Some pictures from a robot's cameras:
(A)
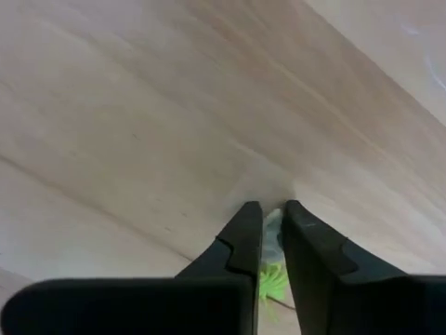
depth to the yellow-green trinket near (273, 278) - 11.8 centimeters
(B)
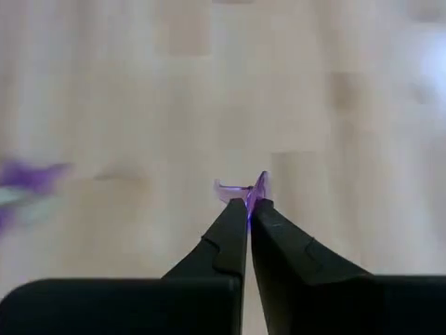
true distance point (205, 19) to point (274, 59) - 6.3 centimeters
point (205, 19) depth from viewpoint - 23.6 centimeters
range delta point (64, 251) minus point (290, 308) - 11.7 centimeters
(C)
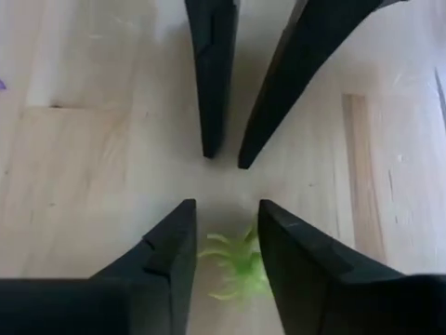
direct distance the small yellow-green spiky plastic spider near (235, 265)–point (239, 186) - 2.9 centimeters
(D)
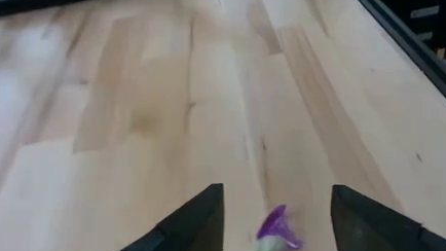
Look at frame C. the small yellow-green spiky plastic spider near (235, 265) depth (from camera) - 10.9 centimeters
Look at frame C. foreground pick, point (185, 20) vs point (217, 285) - point (217, 285)
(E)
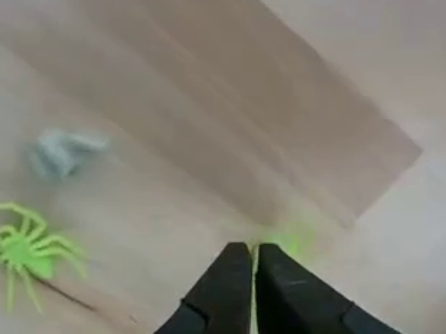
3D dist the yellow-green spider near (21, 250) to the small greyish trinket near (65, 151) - 3.2 centimeters
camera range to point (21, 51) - 10.6 centimeters
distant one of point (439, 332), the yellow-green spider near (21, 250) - point (439, 332)
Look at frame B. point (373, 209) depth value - 20.6 centimeters
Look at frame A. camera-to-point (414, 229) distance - 11.0 centimeters
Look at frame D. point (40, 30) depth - 42.5 centimeters
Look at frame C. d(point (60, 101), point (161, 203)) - 5.8 centimeters
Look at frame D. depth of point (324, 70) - 27.0 centimeters
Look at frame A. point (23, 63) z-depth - 8.7 centimeters
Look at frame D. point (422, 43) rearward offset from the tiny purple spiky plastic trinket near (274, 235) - 10.3 centimeters
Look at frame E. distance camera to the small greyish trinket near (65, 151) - 11.5 centimeters
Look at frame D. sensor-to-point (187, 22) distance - 37.5 centimeters
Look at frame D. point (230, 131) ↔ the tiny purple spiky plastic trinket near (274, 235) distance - 9.0 centimeters
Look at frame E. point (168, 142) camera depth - 11.7 centimeters
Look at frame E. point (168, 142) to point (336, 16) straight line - 4.9 centimeters
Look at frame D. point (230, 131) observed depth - 23.9 centimeters
